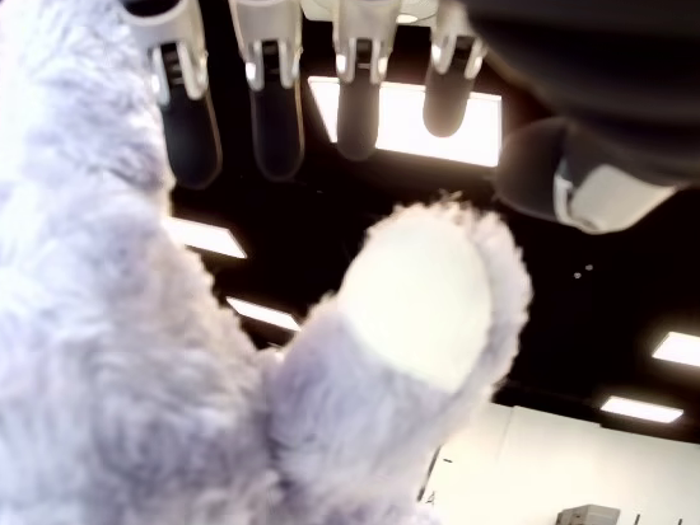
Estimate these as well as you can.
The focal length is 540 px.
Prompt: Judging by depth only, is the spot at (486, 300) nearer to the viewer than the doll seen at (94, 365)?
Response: No

